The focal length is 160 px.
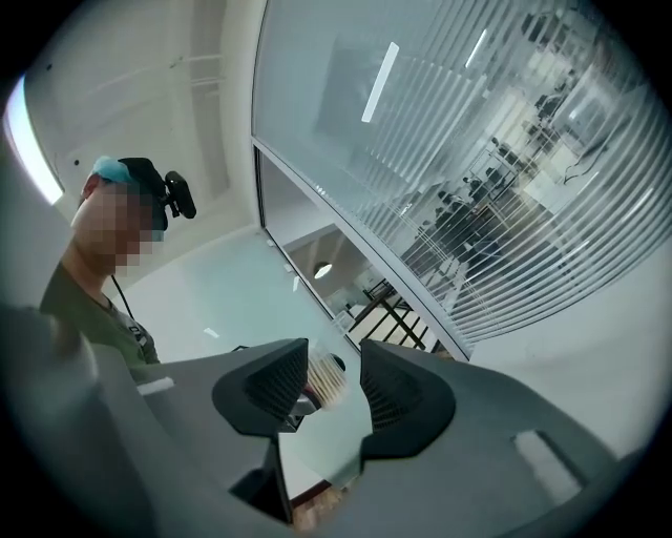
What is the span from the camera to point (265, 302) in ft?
4.026

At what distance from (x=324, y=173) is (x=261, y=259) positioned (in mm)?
1111

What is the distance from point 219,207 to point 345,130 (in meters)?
1.981

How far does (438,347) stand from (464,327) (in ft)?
5.272

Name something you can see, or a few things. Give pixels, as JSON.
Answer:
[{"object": "swabs", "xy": [323, 381]}]

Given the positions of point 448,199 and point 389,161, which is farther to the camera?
point 389,161

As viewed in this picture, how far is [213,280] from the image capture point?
1.167 m

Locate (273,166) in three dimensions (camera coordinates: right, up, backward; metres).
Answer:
(-0.493, 0.756, -1.085)

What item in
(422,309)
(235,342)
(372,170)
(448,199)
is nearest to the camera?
(448,199)

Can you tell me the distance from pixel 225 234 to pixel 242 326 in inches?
37.63

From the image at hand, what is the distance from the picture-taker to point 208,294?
1.093m

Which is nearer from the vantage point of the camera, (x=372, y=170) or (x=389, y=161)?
(x=389, y=161)

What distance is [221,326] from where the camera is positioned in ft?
3.327

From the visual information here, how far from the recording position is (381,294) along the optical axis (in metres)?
1.919

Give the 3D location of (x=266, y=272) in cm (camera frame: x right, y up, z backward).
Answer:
(-63.4, -8.7, -135.9)

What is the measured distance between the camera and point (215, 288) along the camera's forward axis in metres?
1.139

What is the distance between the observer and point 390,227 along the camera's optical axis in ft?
1.621

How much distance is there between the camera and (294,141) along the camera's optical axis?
603 millimetres
